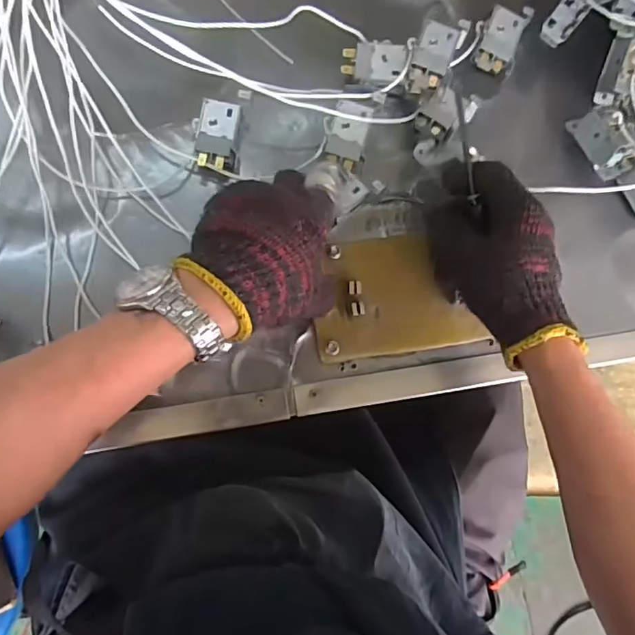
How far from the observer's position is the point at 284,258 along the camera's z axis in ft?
1.060

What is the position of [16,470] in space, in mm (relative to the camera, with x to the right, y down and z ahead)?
(-142, 72, 242)

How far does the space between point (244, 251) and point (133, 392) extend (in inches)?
4.12

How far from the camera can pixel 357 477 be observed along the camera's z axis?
1.566 ft

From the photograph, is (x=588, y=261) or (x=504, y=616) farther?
(x=504, y=616)

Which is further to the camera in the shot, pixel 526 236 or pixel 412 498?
pixel 412 498

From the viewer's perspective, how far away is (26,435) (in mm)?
241

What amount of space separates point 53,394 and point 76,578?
0.803ft

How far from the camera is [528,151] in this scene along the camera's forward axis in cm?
52.8

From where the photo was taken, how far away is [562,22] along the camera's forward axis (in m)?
0.453

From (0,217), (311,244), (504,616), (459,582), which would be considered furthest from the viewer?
(504,616)

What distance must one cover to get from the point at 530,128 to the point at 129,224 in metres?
0.398

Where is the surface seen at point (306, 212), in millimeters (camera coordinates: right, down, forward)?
(-8, -70, 347)

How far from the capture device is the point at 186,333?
28.4 cm

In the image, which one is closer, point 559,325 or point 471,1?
point 559,325

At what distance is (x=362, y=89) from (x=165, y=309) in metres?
0.281

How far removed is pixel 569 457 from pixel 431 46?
0.334m

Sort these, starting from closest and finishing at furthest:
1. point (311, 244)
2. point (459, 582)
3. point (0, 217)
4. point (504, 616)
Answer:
point (311, 244)
point (0, 217)
point (459, 582)
point (504, 616)

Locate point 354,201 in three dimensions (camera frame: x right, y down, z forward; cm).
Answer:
(3.1, -9.6, 43.1)

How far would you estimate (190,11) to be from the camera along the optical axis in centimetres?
46.7

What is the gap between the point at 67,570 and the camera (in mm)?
408

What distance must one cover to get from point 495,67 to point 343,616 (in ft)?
1.525

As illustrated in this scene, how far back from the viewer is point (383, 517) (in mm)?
428
